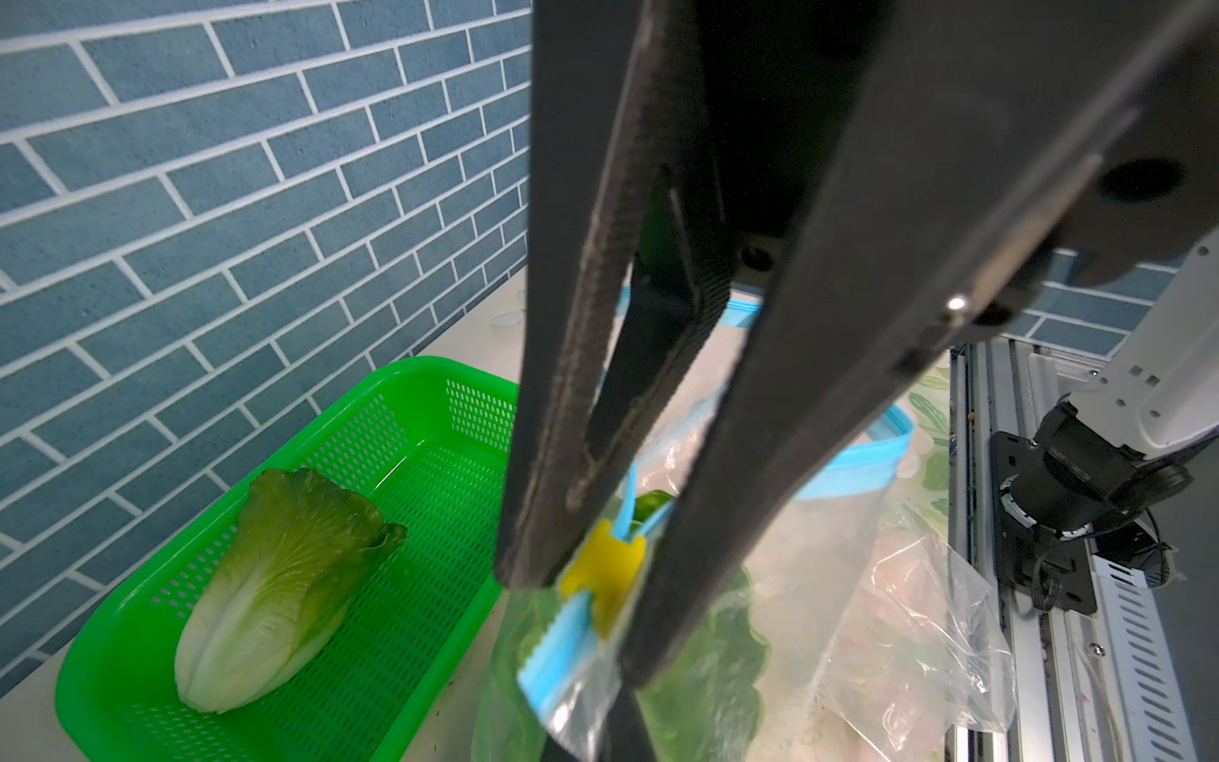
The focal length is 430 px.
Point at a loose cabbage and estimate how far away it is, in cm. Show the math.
Pixel: (284, 580)
Opposite edges: (221, 559), (328, 640)
Size in the image = sqrt((328 - 221)**2 + (640 - 559)**2) = 134 px
Physical size ~ 10.3 cm
Depth = focal length * physical size / size in the image = 430 * 10.3 / 134 = 33.1 cm
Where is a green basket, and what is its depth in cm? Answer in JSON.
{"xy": [409, 366], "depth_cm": 47.9}
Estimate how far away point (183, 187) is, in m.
0.37
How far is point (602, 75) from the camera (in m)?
0.05
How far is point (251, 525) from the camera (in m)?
0.34
